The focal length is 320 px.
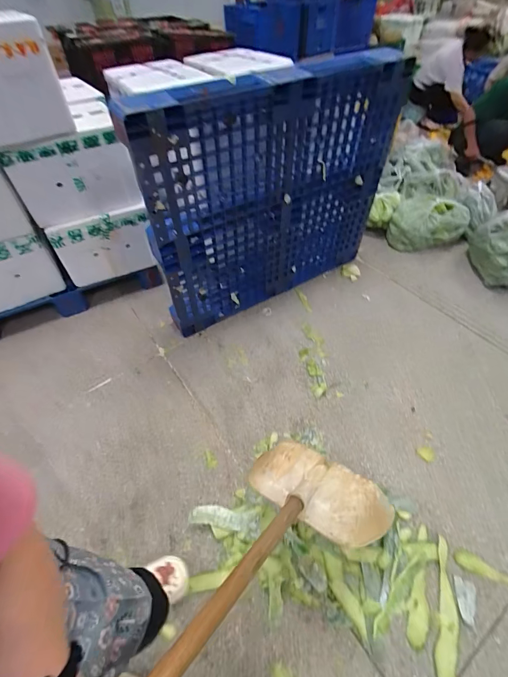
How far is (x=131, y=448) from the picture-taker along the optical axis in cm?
129.2

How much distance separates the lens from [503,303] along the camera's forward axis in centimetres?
176.0

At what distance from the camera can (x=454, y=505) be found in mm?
1111

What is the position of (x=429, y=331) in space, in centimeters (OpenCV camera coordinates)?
(88.8, -3.6, 163.6)

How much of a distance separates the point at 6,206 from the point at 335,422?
157.6 centimetres

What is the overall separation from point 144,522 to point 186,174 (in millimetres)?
1188

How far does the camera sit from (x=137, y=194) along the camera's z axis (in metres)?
1.43

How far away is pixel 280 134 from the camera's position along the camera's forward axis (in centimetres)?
121.4

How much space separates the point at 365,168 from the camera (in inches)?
61.90

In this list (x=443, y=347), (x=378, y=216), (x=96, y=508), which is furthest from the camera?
(x=378, y=216)

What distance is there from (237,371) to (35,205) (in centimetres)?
109.0

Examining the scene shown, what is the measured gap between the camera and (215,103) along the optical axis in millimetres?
962

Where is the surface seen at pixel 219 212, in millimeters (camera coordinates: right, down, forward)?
(-134, -490, 1262)

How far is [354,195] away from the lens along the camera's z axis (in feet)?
5.43

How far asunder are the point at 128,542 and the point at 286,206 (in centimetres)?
140.0

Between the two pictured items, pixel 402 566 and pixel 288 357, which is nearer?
pixel 402 566

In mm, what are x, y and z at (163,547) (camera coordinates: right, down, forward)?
(-296, 684, 1058)

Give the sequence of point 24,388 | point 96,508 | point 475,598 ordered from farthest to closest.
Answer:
point 24,388 → point 96,508 → point 475,598

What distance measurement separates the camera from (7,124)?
1.10 m

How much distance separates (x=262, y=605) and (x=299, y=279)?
4.792ft

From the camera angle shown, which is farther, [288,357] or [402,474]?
[288,357]

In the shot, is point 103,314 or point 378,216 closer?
point 103,314

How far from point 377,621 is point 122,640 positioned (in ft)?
2.56
